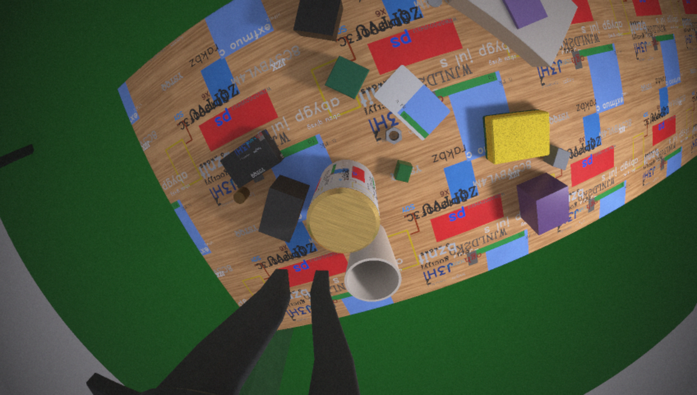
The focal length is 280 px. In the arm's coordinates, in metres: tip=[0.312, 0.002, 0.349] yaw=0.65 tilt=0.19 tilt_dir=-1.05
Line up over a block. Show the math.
Block: at (283, 207)
Going straight down, the gripper lands at: (337, 155)
Error right in the image ≈ -0.065 m
Error up in the image ≈ -0.051 m
Image right, in the arm's axes = (cos(yaw), sin(yaw)) = (cos(0.65), sin(0.65)) = (0.796, 0.605)
Image up, in the arm's axes = (-sin(yaw), cos(yaw)) = (-0.605, 0.796)
Move = error right × image right + error up × image up = -0.065 × (0.796, 0.605) + (-0.051) × (-0.605, 0.796) = (-0.021, -0.080) m
New position = tip + move = (0.312, 0.002) + (-0.021, -0.080) = (0.291, -0.078) m
Distance to move = √((-0.021)² + (-0.080)²) = 0.083 m
Lined up already (within 0.02 m)? 0.083 ≥ 0.02, so no
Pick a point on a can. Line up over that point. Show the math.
Can: at (344, 208)
Going straight down, the gripper lands at: (337, 155)
Error right in the image ≈ 0.014 m
Error up in the image ≈ -0.023 m
Image right, in the arm's axes = (cos(yaw), sin(yaw)) = (cos(0.65), sin(0.65)) = (0.796, 0.605)
Image up, in the arm's axes = (-sin(yaw), cos(yaw)) = (-0.605, 0.796)
Move = error right × image right + error up × image up = 0.014 × (0.796, 0.605) + (-0.023) × (-0.605, 0.796) = (0.025, -0.010) m
New position = tip + move = (0.312, 0.002) + (0.025, -0.010) = (0.337, -0.008) m
Distance to move = √(0.025² + (-0.010)²) = 0.027 m
Lined up already (within 0.02 m)? 0.027 ≥ 0.02, so no
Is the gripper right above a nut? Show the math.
Nut: at (397, 138)
Going straight down, the gripper lands at: (337, 155)
Error right in the image ≈ 0.074 m
Error up in the image ≈ 0.025 m
Image right, in the arm's axes = (cos(yaw), sin(yaw)) = (cos(0.65), sin(0.65)) = (0.796, 0.605)
Image up, in the arm's axes = (-sin(yaw), cos(yaw)) = (-0.605, 0.796)
Move = error right × image right + error up × image up = 0.074 × (0.796, 0.605) + 0.025 × (-0.605, 0.796) = (0.044, 0.065) m
New position = tip + move = (0.312, 0.002) + (0.044, 0.065) = (0.356, 0.067) m
Distance to move = √(0.044² + 0.065²) = 0.078 m
Lined up (within 0.02 m)? 0.078 ≥ 0.02, so no
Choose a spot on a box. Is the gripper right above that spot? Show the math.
Box: at (252, 159)
Going straight down, the gripper lands at: (337, 155)
Error right in the image ≈ -0.108 m
Error up in the image ≈ 0.003 m
Image right, in the arm's axes = (cos(yaw), sin(yaw)) = (cos(0.65), sin(0.65)) = (0.796, 0.605)
Image up, in the arm's axes = (-sin(yaw), cos(yaw)) = (-0.605, 0.796)
Move = error right × image right + error up × image up = -0.108 × (0.796, 0.605) + 0.003 × (-0.605, 0.796) = (-0.088, -0.063) m
New position = tip + move = (0.312, 0.002) + (-0.088, -0.063) = (0.224, -0.061) m
Distance to move = √((-0.088)² + (-0.063)²) = 0.108 m
Lined up (within 0.02 m)? 0.108 ≥ 0.02, so no
